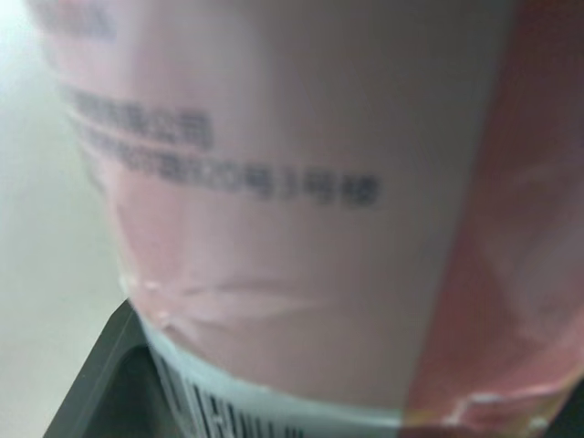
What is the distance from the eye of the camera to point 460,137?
79 mm

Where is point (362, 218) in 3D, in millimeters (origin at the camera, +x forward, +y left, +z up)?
(70, -14, 0)

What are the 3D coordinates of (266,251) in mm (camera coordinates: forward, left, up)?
(75, 5, -7)

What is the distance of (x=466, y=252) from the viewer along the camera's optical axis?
84 mm

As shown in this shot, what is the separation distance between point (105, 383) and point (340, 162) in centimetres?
7.1

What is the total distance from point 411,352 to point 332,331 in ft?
0.06

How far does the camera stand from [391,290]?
0.249 feet

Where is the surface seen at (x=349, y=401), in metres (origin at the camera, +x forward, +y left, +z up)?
(0.077, -0.012, -0.040)

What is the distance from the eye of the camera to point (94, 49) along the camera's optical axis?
86 millimetres

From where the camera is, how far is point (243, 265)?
0.252ft

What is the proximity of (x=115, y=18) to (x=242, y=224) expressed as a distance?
59 mm

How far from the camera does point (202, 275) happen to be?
78 millimetres

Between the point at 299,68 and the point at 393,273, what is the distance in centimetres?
5.7

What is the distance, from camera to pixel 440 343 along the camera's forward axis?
8.1cm

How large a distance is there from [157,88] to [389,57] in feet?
0.19

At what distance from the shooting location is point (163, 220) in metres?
0.08

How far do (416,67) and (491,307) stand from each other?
0.06 metres

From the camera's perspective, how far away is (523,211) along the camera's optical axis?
8.5 cm
